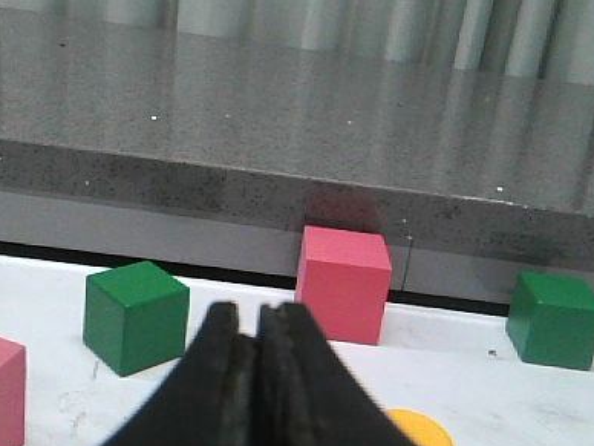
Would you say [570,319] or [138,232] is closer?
[570,319]

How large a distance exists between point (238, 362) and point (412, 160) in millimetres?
557

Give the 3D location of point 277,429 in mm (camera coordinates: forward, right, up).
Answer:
(95, -2, -26)

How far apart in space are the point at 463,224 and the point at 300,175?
0.129 meters

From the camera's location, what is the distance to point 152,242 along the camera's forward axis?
23.25 inches

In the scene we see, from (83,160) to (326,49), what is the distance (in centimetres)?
68.1

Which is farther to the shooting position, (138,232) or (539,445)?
(138,232)

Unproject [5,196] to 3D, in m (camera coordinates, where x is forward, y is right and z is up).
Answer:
(0.573, -0.225, 0.020)

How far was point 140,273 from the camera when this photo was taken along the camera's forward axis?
48.1cm

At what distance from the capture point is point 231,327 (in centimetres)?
11.2

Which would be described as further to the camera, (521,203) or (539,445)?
(521,203)

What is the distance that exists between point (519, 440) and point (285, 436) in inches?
16.10

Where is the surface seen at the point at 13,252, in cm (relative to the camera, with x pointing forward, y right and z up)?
(59.4, -22.6, -2.3)

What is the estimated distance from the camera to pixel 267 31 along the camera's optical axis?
1.179 metres

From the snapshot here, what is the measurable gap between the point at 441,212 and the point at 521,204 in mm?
59

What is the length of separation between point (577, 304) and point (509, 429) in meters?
0.114

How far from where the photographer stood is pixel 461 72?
112.9 cm

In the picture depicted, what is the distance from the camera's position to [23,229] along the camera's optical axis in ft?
1.922

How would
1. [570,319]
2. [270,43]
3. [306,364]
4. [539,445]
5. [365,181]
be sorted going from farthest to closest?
[270,43], [365,181], [570,319], [539,445], [306,364]

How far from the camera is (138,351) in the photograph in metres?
0.459

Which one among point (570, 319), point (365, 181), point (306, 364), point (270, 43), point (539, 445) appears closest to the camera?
point (306, 364)

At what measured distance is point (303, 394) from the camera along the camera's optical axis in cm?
8.9

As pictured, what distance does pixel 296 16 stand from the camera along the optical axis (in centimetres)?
115.2
